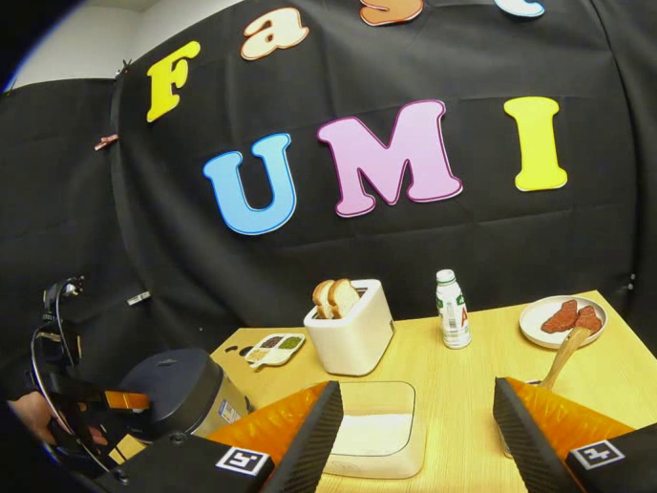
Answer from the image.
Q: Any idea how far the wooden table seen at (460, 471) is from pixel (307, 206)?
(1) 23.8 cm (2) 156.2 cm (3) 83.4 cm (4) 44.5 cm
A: 3
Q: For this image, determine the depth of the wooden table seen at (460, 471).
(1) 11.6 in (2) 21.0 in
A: 1
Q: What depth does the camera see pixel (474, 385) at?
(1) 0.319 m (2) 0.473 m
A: 2
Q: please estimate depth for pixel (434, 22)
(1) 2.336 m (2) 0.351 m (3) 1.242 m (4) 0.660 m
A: 4
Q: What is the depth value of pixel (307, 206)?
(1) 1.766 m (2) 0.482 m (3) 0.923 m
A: 3
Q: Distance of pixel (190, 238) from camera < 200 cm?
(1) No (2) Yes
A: 2
